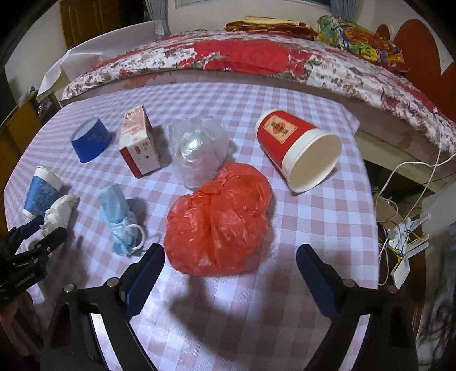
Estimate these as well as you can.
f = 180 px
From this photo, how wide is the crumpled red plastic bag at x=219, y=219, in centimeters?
8 cm.
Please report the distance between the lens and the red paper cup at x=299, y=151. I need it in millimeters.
133 mm.
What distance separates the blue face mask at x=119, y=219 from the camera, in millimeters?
140 mm.
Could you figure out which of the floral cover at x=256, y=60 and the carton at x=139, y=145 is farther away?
The floral cover.
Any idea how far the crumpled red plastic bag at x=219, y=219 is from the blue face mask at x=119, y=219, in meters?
0.10 m.
